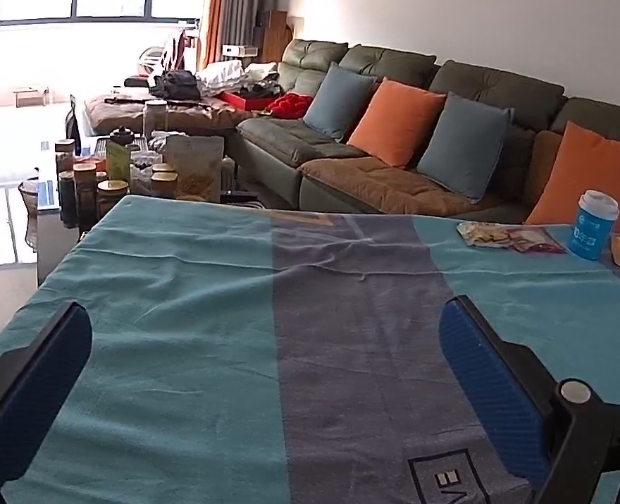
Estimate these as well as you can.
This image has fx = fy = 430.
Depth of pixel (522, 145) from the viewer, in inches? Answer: I'd say 61.2 inches.
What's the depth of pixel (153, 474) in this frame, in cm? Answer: 18.7 centimeters, roughly.
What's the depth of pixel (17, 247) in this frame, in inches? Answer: It's 63.8 inches away.
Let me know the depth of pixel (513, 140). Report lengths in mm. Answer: Looks like 1561 millimeters.
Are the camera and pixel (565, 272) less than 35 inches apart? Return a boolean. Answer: True
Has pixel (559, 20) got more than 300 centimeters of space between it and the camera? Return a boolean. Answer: False
